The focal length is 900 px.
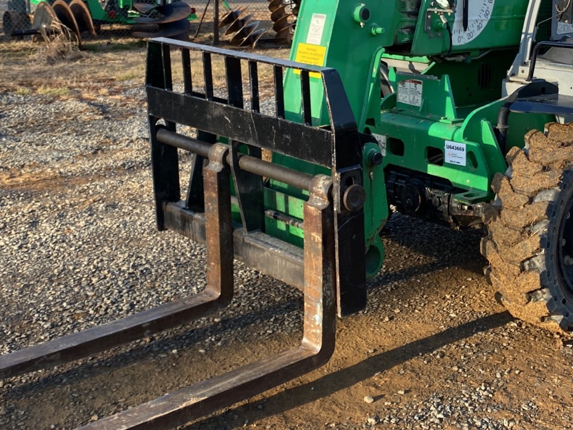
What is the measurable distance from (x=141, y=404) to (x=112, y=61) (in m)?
10.6

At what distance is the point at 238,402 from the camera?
3883 mm

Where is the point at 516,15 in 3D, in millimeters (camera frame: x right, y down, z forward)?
(1405, -1217, 5320)

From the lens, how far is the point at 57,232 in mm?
6218

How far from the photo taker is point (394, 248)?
580cm

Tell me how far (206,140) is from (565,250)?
1.94 meters

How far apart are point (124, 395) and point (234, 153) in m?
1.20

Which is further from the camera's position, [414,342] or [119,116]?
[119,116]

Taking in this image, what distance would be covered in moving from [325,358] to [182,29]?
13303 mm

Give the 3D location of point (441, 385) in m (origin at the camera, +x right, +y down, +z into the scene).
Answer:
(0.71, 0.78, 4.16)

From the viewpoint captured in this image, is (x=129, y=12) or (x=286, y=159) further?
(x=129, y=12)

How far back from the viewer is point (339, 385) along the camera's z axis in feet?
13.7

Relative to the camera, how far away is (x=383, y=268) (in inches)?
217

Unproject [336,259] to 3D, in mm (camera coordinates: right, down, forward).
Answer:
(211, 182, 3763)

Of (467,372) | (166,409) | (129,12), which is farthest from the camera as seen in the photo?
(129,12)

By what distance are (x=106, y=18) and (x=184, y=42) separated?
39.9 feet

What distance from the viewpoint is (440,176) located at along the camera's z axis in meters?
4.88

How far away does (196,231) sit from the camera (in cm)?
469

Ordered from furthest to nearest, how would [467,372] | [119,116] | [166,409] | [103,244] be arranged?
1. [119,116]
2. [103,244]
3. [467,372]
4. [166,409]

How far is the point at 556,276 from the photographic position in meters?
4.35

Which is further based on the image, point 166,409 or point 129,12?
point 129,12

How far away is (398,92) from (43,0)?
38.7ft

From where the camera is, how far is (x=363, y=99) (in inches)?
189
